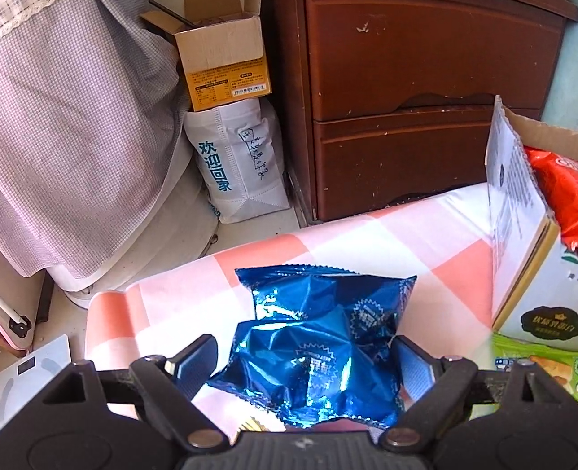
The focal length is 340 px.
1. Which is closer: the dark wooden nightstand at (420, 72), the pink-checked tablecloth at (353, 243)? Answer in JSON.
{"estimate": "pink-checked tablecloth"}
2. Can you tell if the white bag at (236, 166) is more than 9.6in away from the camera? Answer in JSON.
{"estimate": true}
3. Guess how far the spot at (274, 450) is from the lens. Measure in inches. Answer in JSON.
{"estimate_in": 2.1}
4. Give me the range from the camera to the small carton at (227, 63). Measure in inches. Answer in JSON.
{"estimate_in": 16.8}
